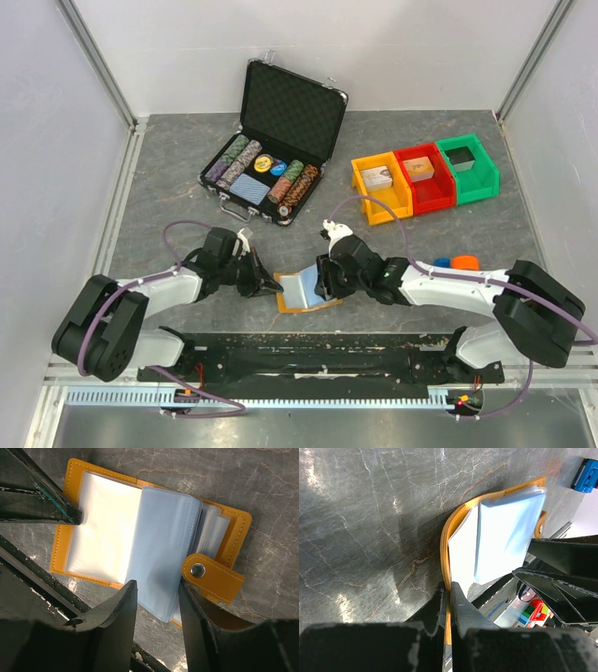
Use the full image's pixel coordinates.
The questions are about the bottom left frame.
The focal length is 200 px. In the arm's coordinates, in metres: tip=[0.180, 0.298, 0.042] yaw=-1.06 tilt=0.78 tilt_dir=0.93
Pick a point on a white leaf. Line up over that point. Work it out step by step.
White leaf: at (103, 527)
Going straight down, the gripper lands at: (160, 582)
Offset right in the picture ~ -0.061 m
Offset up in the picture ~ 0.040 m
Picture right, in the arm's axes = (cos(yaw), sin(yaw)) = (cos(-1.06), sin(-1.06)) = (0.489, -0.872)
Picture up, in the arm's axes = (-sin(yaw), cos(yaw)) = (0.872, 0.489)
Move = offset right * picture right + offset up * picture up = -0.061 * (0.489, -0.872) + 0.040 * (0.872, 0.489) = (0.005, 0.073) m
New position = tip + move = (0.180, 0.298) + (0.005, 0.073) = (0.185, 0.371) m
Distance to move = sqrt(0.005**2 + 0.073**2) = 0.073 m
Lined up before moving (within 0.02 m)? 0.073 >= 0.02, so no
